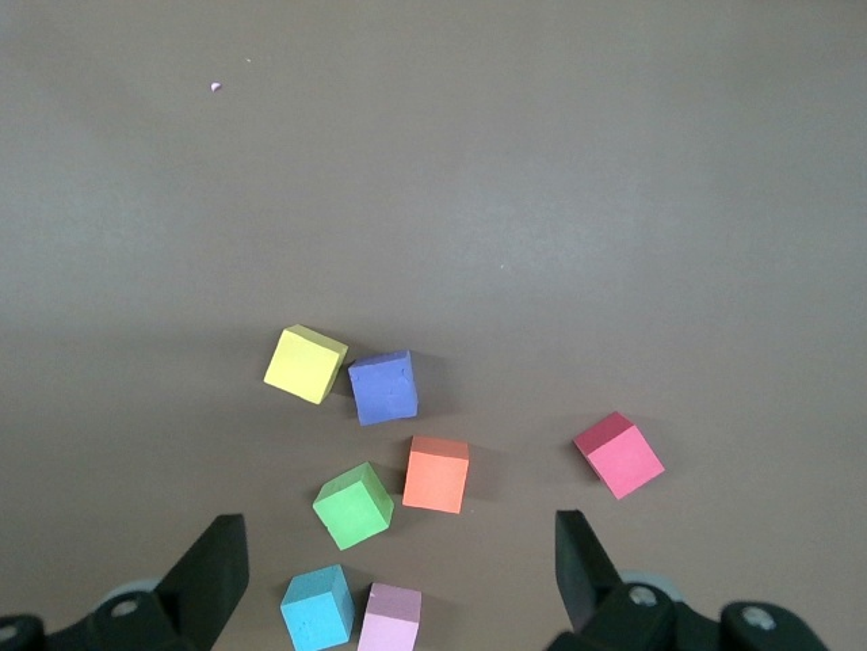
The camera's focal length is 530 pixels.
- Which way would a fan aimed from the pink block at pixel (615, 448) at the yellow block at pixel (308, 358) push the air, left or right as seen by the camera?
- left
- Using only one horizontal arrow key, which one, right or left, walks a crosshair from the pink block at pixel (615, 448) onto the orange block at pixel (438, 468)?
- left
